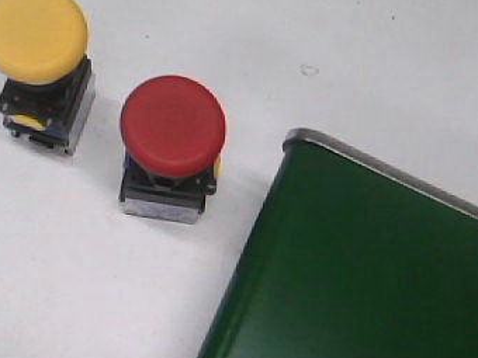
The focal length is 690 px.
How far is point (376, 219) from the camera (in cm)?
25.8
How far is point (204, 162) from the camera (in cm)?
25.0
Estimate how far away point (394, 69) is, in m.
0.35
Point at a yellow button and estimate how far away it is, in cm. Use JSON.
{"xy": [33, 27], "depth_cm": 24.9}
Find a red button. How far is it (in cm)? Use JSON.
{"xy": [173, 118], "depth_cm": 25.0}
